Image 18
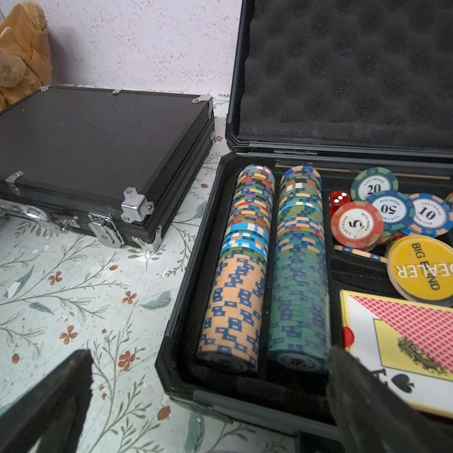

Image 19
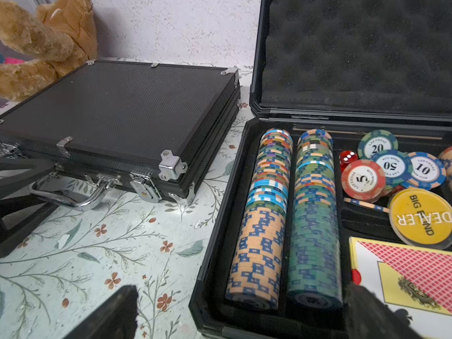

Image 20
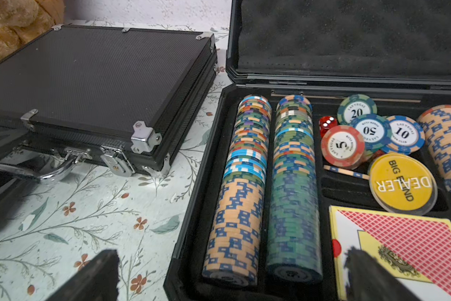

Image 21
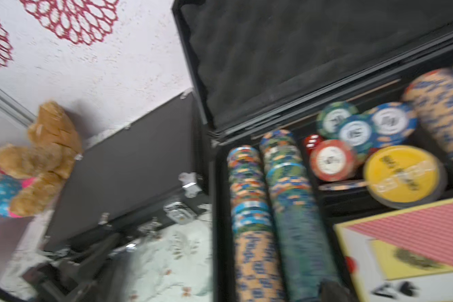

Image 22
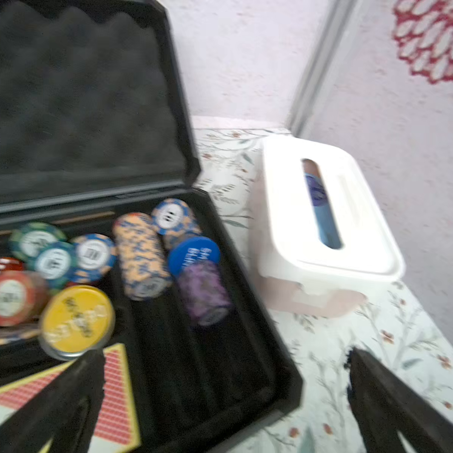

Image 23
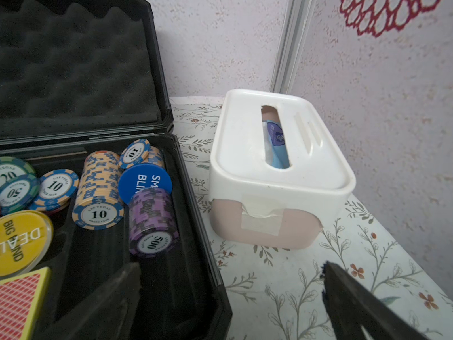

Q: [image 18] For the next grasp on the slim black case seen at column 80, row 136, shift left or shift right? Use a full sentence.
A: The slim black case seen at column 80, row 136 lies to the gripper's left.
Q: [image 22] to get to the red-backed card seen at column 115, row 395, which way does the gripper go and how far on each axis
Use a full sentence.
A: Your fingertips get to the red-backed card seen at column 115, row 395 if you move the hand 7.9 centimeters to the left, 9.3 centimeters down and 4.5 centimeters forward.
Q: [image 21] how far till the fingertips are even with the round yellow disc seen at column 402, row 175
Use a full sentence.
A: Along the gripper's pointing direction, the round yellow disc seen at column 402, row 175 lies ahead of the fingertips by 10.8 centimeters.
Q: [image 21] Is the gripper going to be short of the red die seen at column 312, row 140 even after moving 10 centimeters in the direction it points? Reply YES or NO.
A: YES
